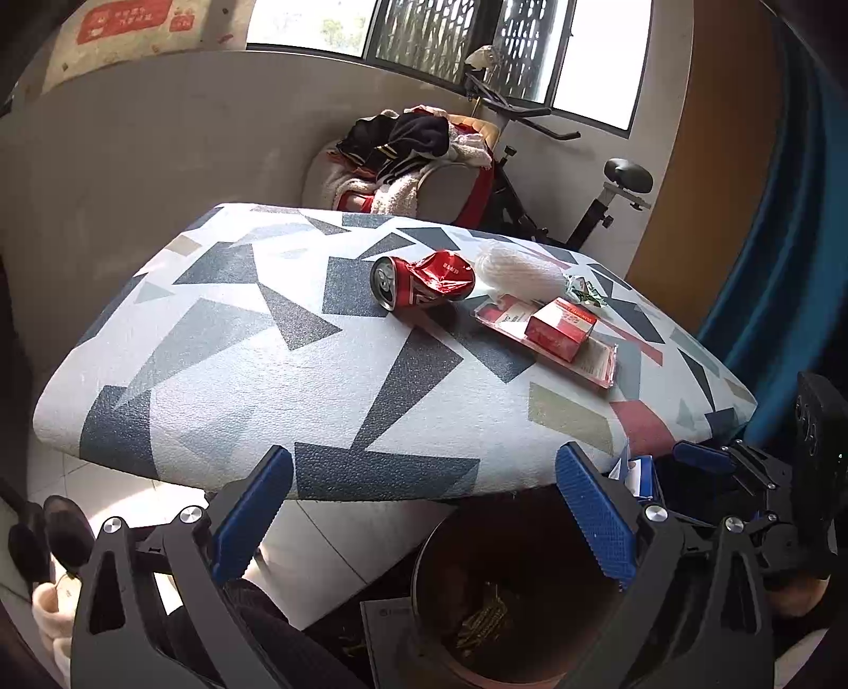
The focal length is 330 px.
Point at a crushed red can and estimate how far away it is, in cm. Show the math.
Location: (424, 279)
Endpoints: (371, 286), (474, 273)
Span in the image = √((474 − 371)² + (286 − 273)²) = 104 px
Real span ≈ 10.9 cm
Depth = focal length × real span / span in the image = 330 × 10.9 / 104 = 34.6 cm
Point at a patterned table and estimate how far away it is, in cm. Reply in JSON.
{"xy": [264, 371], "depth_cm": 23.0}
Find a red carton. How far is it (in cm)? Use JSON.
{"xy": [562, 329], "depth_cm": 29.7}
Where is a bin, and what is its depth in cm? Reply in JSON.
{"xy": [424, 562], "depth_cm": 28.1}
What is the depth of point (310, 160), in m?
1.096
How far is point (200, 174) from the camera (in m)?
0.822
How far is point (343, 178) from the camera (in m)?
1.019
